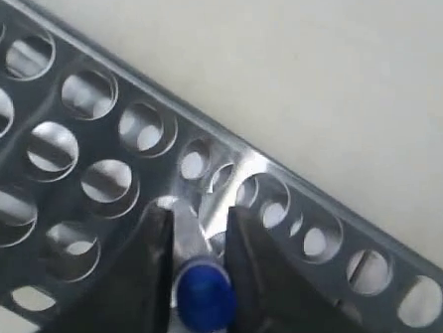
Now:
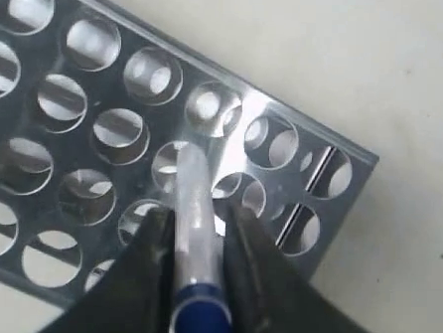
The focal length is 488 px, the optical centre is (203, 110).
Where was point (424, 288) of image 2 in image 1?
out of view
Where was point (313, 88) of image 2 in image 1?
[371, 198]
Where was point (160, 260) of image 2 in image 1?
on the gripper
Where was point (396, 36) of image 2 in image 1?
out of view
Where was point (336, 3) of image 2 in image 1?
[393, 117]
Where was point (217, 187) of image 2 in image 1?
hidden
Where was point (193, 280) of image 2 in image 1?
moved
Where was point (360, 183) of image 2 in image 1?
out of view
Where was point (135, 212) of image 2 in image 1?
out of view
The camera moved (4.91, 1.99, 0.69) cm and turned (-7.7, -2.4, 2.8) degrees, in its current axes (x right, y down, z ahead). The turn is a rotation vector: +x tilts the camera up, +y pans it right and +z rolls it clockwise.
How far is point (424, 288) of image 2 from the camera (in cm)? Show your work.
In image 1: out of view, so can't triangulate
Depth: about 30.8 cm
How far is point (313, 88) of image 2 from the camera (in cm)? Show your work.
In image 1: (371, 198)
Lens distortion: small
With the camera's turn undone = (371, 198) rotated by (7.7, 2.4, -2.8) degrees = (394, 124)
Parallax in x = 394 - 313 = 81 px
Pixels from centre = 394 - 203 = 191 px
Depth = (focal length * move right - pixels from centre * move ahead) / parallax = (488 * 4.91 - 191 * 0.69) / 81 = (2396.08 - 131.79) / 81 = 2264.29 / 81 = 28.0 cm
